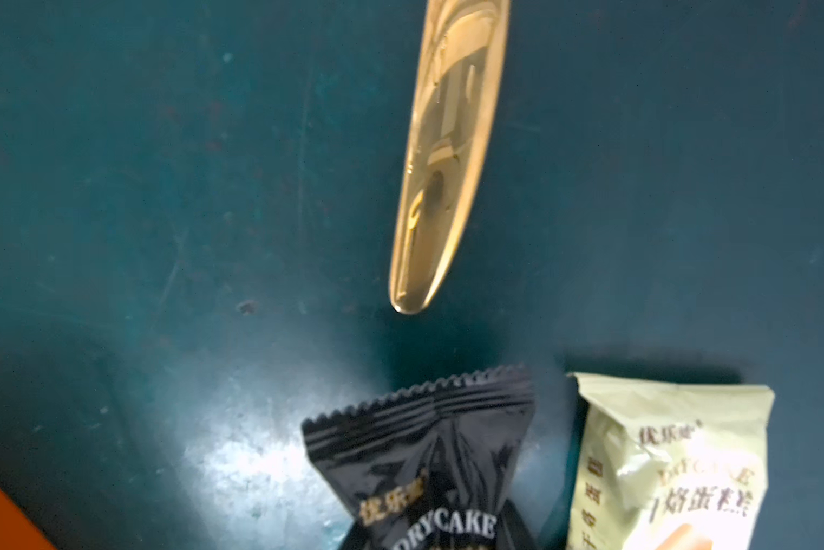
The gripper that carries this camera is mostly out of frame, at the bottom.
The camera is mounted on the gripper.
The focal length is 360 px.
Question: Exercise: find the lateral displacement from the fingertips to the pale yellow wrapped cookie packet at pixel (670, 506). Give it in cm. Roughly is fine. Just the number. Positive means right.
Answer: 6

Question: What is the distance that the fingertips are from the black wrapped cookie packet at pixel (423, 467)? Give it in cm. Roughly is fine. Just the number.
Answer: 3

